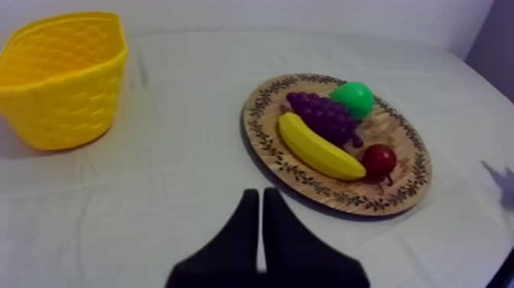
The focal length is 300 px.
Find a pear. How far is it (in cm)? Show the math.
Location: (351, 99)
Opposite edges: (340, 85), (370, 111)
Size in pixels = √((370 − 340)² + (111 − 85)²) = 40 px
Actual size ≈ 6.7 cm
Depth = focal length × actual size / size in pixels = 300 × 6.7 / 40 = 50.2 cm
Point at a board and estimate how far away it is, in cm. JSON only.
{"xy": [261, 126], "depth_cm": 43.8}
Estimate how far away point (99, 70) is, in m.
0.293
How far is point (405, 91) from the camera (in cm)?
65.1
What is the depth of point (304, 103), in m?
0.444
